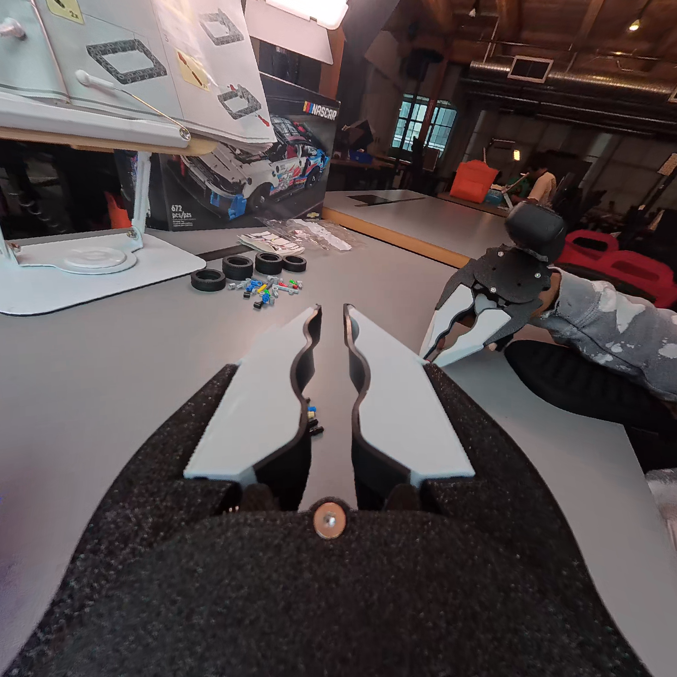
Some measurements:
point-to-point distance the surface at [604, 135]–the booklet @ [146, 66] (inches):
290
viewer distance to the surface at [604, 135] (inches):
193
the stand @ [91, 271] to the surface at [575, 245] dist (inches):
59
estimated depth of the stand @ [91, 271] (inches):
13
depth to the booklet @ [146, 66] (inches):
12
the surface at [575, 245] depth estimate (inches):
44
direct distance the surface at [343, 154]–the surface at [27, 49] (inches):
137
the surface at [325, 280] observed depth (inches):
19
